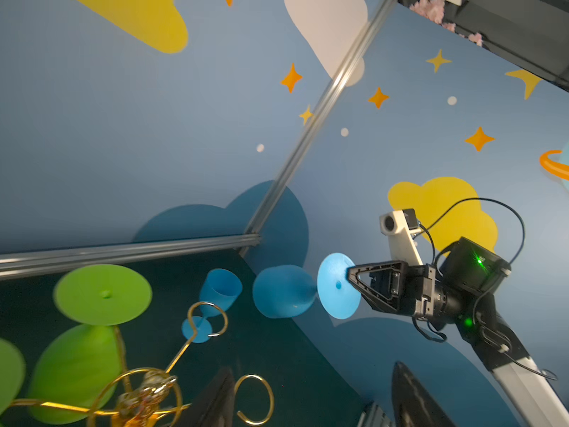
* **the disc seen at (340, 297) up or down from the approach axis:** down
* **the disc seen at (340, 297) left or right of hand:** right
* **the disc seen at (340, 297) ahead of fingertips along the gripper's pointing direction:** 7 inches
